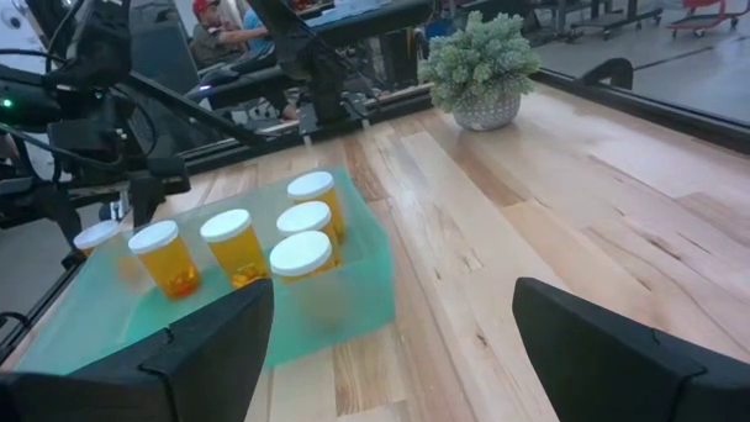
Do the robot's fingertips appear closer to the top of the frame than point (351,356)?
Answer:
yes
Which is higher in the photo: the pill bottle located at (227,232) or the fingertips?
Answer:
the pill bottle located at (227,232)
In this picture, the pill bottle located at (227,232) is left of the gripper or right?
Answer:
left
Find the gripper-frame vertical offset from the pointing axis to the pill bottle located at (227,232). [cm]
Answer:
down: 6.7 cm
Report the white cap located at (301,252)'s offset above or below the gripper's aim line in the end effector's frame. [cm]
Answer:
down: 5.8 cm
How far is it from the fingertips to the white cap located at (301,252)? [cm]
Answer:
17.2 cm
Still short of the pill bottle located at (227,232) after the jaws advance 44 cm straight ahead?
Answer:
no
